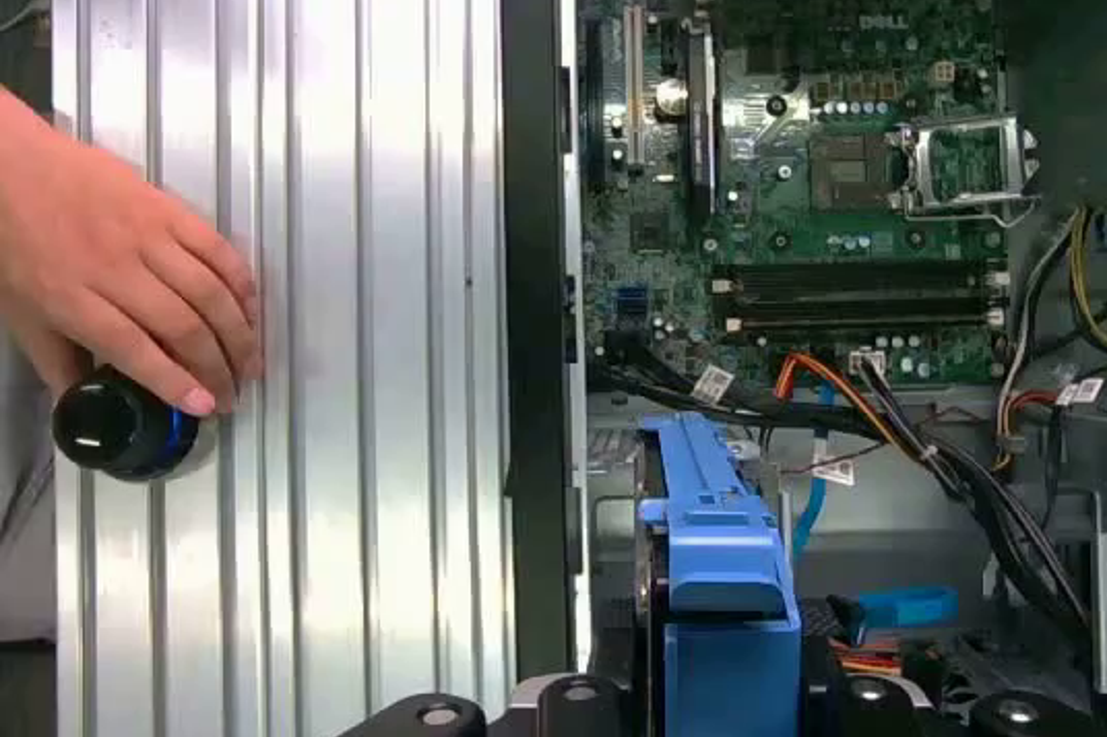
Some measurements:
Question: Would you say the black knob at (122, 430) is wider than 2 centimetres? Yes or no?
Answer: Yes.

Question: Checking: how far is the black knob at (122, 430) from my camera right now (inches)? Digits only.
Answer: 16.0

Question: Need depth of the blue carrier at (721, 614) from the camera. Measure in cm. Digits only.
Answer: 12.4

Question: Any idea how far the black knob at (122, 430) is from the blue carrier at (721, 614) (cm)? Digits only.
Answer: 39.7

